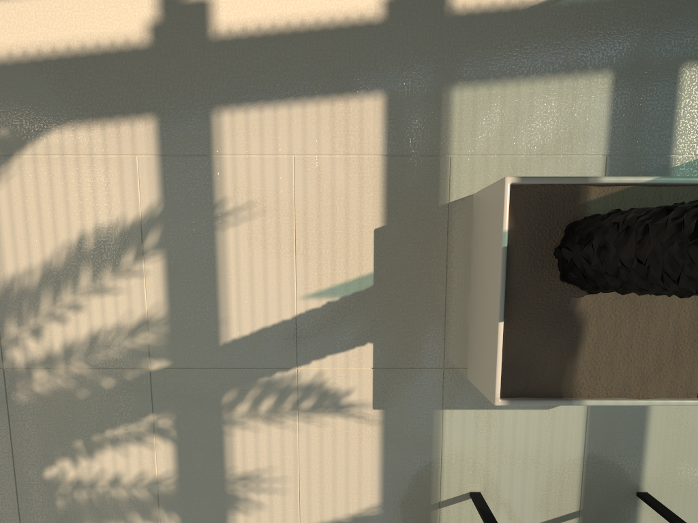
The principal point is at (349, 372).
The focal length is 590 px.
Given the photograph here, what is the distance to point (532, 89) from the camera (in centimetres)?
306

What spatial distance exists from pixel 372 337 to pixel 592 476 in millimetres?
1511

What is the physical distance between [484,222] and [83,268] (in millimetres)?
2131

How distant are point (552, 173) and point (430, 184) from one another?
64cm

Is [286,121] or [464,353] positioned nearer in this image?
[286,121]

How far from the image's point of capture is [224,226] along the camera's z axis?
3181mm

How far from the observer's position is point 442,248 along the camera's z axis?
3201mm

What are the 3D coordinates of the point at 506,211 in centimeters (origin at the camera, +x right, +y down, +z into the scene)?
(67, -69, 254)

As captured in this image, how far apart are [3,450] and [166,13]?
2.53 meters

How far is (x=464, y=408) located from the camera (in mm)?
3365

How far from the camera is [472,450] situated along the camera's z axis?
134 inches

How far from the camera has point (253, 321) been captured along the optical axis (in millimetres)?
3274

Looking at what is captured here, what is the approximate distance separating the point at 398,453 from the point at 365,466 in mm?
202

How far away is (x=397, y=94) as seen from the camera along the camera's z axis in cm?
306

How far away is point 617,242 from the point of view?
6.64 ft

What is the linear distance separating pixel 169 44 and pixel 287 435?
214 cm

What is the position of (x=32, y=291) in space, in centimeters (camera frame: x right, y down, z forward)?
(-173, -44, 324)

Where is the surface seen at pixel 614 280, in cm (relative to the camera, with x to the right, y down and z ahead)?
(97, -34, 218)

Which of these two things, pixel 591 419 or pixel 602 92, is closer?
pixel 602 92

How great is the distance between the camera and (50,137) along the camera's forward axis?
3.10m

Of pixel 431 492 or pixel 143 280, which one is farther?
pixel 431 492
